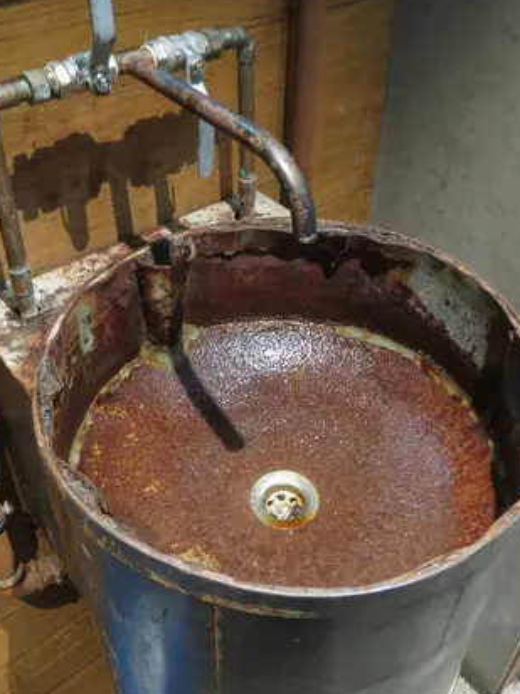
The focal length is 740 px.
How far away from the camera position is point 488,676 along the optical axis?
1525mm

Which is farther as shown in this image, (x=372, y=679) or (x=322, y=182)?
(x=322, y=182)

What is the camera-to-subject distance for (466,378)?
0.84 m

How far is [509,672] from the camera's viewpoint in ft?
4.93

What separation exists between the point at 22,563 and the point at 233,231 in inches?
21.9

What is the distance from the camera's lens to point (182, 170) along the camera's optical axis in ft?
3.10

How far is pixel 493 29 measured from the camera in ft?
3.08

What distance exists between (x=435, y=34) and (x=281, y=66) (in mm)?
227

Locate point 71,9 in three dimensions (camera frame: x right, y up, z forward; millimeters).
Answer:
(-192, 345, 735)

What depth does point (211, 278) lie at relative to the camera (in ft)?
2.89

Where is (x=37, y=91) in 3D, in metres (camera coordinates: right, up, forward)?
(-0.21, 0.24, 0.69)

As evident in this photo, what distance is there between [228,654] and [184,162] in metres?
0.59

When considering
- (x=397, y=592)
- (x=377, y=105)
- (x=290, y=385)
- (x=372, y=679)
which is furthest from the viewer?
(x=377, y=105)

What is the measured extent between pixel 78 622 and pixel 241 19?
39.7 inches

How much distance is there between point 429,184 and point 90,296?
23.9 inches

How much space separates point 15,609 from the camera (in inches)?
46.5

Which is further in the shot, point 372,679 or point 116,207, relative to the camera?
point 116,207

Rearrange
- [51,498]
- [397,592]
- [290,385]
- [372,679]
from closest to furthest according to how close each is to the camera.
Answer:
1. [397,592]
2. [372,679]
3. [51,498]
4. [290,385]

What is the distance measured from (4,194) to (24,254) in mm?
74

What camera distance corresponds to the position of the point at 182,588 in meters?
0.55

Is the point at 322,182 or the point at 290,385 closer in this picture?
the point at 290,385

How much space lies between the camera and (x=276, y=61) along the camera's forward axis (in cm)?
96

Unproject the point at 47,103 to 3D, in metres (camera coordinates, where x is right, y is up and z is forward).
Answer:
(-0.22, 0.26, 0.76)
